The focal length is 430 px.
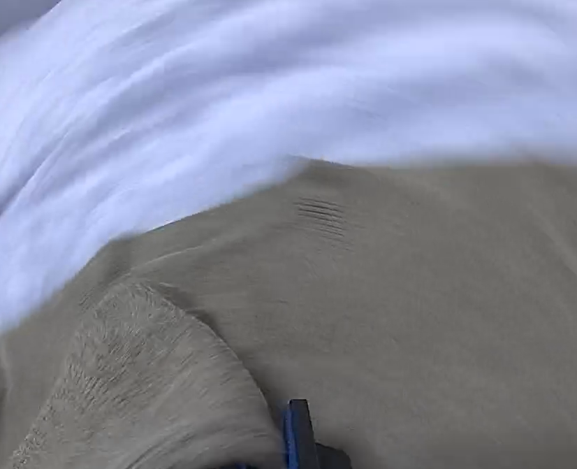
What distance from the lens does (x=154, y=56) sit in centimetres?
39.3

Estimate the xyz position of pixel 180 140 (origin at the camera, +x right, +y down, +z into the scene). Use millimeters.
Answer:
(-71, -64, 278)

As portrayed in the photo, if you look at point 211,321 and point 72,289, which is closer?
point 211,321

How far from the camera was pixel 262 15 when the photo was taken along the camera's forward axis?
0.323m

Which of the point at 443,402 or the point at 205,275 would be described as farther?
the point at 205,275

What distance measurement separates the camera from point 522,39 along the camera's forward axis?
202 millimetres

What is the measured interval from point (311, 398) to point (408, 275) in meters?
0.059

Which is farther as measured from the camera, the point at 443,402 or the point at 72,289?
the point at 72,289

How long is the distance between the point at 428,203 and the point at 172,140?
181 mm

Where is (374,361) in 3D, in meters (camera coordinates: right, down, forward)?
(0.031, 0.044, 0.147)

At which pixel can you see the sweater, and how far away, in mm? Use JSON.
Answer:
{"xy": [151, 388], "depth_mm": 142}

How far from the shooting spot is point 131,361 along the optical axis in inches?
6.03

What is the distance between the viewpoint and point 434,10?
243 millimetres

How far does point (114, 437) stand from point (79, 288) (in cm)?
12.5

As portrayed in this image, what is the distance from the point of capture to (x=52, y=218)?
0.950 feet

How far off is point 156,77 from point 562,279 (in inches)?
12.81

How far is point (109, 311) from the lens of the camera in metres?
0.174

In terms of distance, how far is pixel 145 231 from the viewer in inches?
9.26
